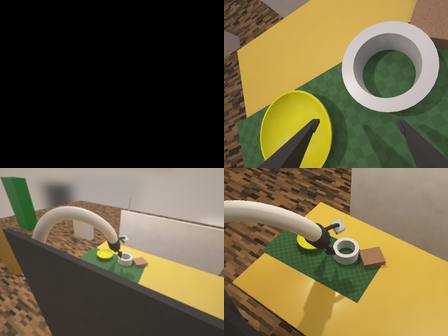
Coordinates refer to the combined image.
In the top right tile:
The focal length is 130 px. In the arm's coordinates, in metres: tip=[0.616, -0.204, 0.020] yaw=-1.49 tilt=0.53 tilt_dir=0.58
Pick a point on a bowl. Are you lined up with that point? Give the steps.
Bowl: pixel (291, 121)
Where the gripper would land: (370, 115)
Offset right in the image ≈ -0.139 m
Offset up in the image ≈ -0.014 m
Image right, in the arm's axes = (cos(yaw), sin(yaw)) = (cos(-1.49), sin(-1.49)) = (0.081, -0.997)
Image up, in the arm's axes = (-sin(yaw), cos(yaw)) = (0.997, 0.081)
Move = offset right × image right + offset up × image up = -0.139 × (0.081, -0.997) + (-0.014) × (0.997, 0.081) = (-0.025, 0.137) m
New position = tip + move = (0.616, -0.204) + (-0.025, 0.137) = (0.591, -0.067) m
Distance to move = √((-0.025)² + 0.137²) = 0.139 m
Lined up (within 0.02 m)? 0.139 ≥ 0.02, so no
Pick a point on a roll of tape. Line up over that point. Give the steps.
Roll of tape: pixel (394, 40)
Where the gripper would land: (370, 115)
Offset right in the image ≈ 0.037 m
Offset up in the image ≈ 0.097 m
Image right, in the arm's axes = (cos(yaw), sin(yaw)) = (cos(-1.49), sin(-1.49)) = (0.081, -0.997)
Image up, in the arm's axes = (-sin(yaw), cos(yaw)) = (0.997, 0.081)
Move = offset right × image right + offset up × image up = 0.037 × (0.081, -0.997) + 0.097 × (0.997, 0.081) = (0.100, -0.029) m
New position = tip + move = (0.616, -0.204) + (0.100, -0.029) = (0.716, -0.233) m
Distance to move = √(0.100² + (-0.029)²) = 0.104 m
Lined up already (within 0.02 m)? 0.104 ≥ 0.02, so no
